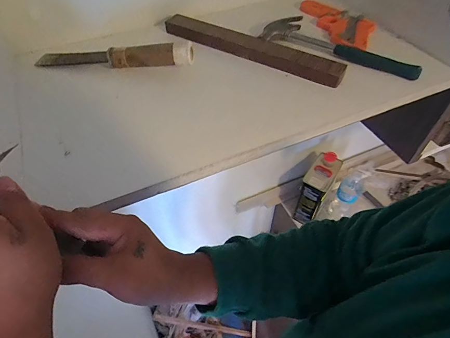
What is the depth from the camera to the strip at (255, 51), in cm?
49.5
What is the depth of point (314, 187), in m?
1.097
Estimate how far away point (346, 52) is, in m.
0.490
